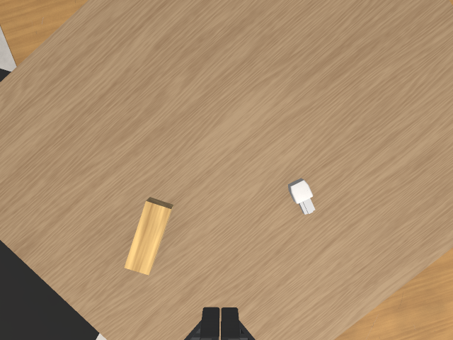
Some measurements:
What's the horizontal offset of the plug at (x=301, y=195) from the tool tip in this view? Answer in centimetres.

7.9cm to the right.

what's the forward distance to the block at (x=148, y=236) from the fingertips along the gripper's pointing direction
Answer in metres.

0.111m.

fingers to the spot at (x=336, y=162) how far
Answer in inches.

7.5in.

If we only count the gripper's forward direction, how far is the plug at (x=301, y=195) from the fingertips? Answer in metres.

0.118m.

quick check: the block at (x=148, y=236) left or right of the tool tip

Left.

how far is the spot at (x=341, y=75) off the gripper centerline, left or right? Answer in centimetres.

11.8cm to the right.

